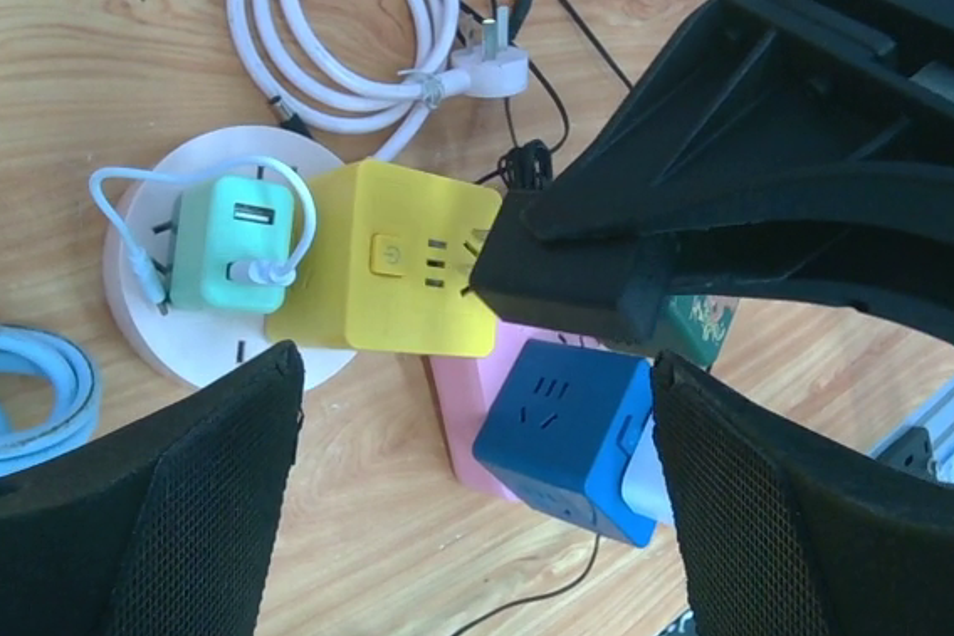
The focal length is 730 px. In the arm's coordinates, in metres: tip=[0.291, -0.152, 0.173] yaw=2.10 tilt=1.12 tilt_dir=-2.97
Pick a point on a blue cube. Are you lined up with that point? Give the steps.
Blue cube: pixel (573, 406)
Where the gripper would land if lowered vertically: (227, 351)
Gap right in the image ≈ 0.113 m
Gap up in the image ≈ -0.019 m
Image right, in the arm's axes = (cos(yaw), sin(yaw)) = (cos(2.10), sin(2.10)) = (-0.505, 0.863)
Image up, in the arm's axes = (-sin(yaw), cos(yaw)) = (-0.863, -0.505)
Move = gap right * image right + gap up * image up = 0.113 * (-0.505, 0.863) + (-0.019) * (-0.863, -0.505) = (-0.041, 0.107) m
Goal = tip + move = (0.291, -0.152) + (-0.041, 0.107) = (0.250, -0.045) m
Length of the move = sqrt((-0.041)^2 + 0.107^2) = 0.115 m
Lined up (within 0.02 m)? 0.115 >= 0.02, so no
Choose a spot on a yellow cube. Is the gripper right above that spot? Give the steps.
Yellow cube: pixel (380, 297)
Where the gripper would land if lowered vertically: (227, 351)
Gap right in the image ≈ 0.019 m
Gap up in the image ≈ 0.017 m
Image right, in the arm's axes = (cos(yaw), sin(yaw)) = (cos(2.10), sin(2.10)) = (-0.505, 0.863)
Image up, in the arm's axes = (-sin(yaw), cos(yaw)) = (-0.863, -0.505)
Move = gap right * image right + gap up * image up = 0.019 * (-0.505, 0.863) + 0.017 * (-0.863, -0.505) = (-0.024, 0.008) m
Goal = tip + move = (0.291, -0.152) + (-0.024, 0.008) = (0.267, -0.144) m
Length of the move = sqrt((-0.024)^2 + 0.008^2) = 0.025 m
Lined up (within 0.02 m)? 0.025 >= 0.02, so no
